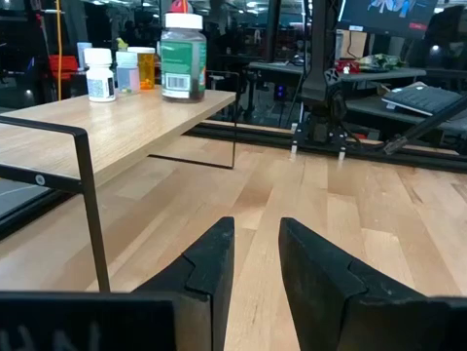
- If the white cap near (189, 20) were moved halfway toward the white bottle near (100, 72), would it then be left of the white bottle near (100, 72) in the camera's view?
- No.
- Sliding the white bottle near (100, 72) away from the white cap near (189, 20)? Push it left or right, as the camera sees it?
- Left.
